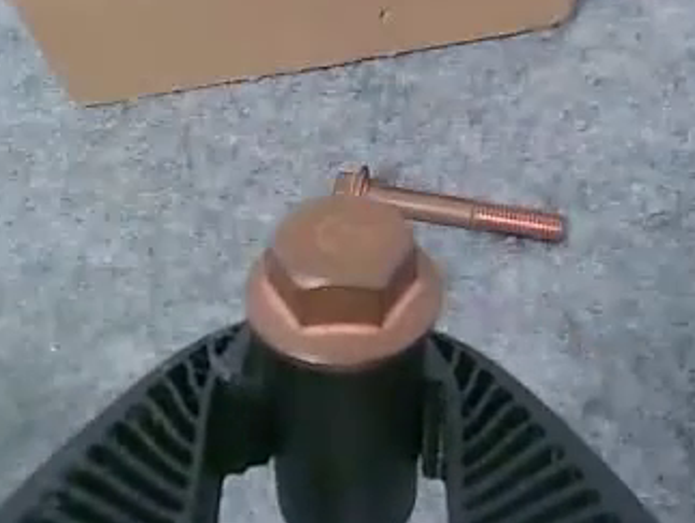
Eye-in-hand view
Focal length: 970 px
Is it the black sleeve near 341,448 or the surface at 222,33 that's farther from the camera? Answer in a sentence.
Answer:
The surface at 222,33 is the farther one.
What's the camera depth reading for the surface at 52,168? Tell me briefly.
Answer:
Roughly 351 mm.
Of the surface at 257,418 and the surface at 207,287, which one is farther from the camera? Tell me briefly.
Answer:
The surface at 207,287, by depth.
